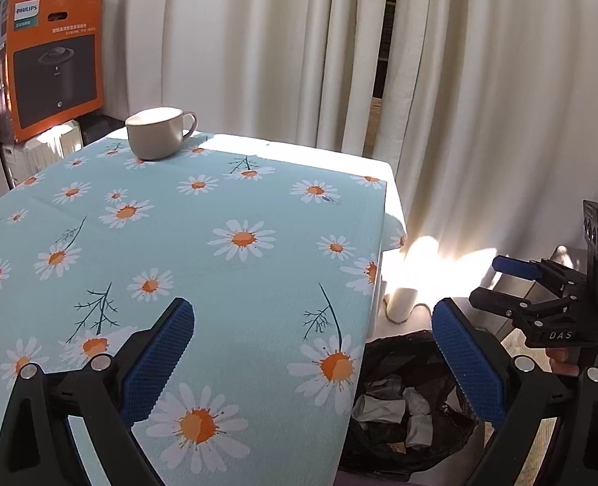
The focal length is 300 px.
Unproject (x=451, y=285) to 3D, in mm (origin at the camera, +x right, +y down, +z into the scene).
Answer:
(558, 168, 991)

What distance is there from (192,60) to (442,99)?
757 mm

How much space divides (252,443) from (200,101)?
3.140ft

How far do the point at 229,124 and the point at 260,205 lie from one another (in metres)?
0.646

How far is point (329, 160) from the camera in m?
0.473

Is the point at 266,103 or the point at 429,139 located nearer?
the point at 429,139

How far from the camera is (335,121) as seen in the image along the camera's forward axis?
2.477ft

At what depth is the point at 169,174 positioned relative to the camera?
40.0cm

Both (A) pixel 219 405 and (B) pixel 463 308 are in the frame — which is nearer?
(A) pixel 219 405

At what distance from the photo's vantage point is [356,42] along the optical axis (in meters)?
0.629

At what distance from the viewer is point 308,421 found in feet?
0.521

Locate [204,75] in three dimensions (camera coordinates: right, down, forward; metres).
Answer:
(-0.305, -0.519, 0.797)

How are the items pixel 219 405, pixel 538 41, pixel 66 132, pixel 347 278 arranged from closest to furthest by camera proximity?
pixel 219 405
pixel 347 278
pixel 538 41
pixel 66 132

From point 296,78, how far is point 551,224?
916 mm

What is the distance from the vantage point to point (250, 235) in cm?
30.0

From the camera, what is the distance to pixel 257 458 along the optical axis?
0.137 meters

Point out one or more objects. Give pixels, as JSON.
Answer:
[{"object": "orange box", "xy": [55, 59]}]

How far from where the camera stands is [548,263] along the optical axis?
0.803 feet
